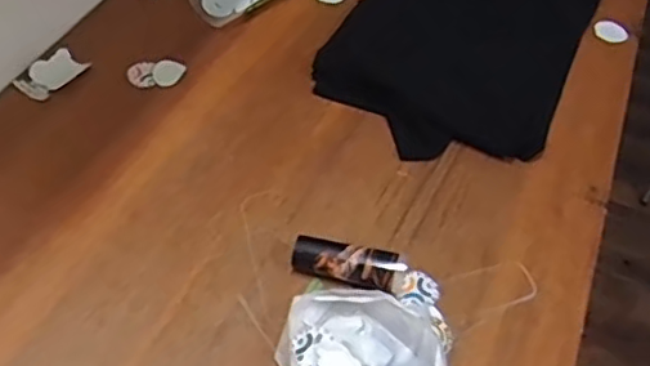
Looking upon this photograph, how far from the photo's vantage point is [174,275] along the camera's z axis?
0.929 meters

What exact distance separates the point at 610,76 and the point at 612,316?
32.43 inches

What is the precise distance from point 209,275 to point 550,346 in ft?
1.430

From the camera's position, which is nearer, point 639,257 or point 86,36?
point 86,36

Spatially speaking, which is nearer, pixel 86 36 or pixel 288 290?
pixel 288 290

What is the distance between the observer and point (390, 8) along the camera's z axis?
3.962 feet

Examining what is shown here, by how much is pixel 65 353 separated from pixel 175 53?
532mm

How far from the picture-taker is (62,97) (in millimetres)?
1128

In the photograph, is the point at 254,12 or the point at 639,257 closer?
the point at 254,12

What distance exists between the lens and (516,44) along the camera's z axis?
4.042ft

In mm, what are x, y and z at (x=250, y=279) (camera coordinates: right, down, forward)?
(-93, 121, 932)

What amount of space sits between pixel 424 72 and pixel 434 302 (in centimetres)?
39.7

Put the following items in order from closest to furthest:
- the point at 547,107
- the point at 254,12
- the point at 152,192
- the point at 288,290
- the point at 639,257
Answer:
the point at 288,290 < the point at 152,192 < the point at 547,107 < the point at 254,12 < the point at 639,257

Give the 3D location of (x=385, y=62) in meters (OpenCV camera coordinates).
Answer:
(0.098, -0.193, 1.147)

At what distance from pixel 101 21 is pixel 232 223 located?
1.597 feet

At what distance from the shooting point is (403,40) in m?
1.166

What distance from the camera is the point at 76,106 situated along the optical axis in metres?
1.116

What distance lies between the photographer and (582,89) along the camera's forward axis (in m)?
1.193

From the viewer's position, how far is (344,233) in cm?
98.1

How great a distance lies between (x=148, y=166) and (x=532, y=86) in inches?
24.19

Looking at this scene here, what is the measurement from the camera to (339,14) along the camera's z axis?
4.270ft

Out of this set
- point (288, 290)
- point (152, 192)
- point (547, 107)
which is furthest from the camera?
point (547, 107)

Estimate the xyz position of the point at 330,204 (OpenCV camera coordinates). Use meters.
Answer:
(0.009, 0.029, 1.012)
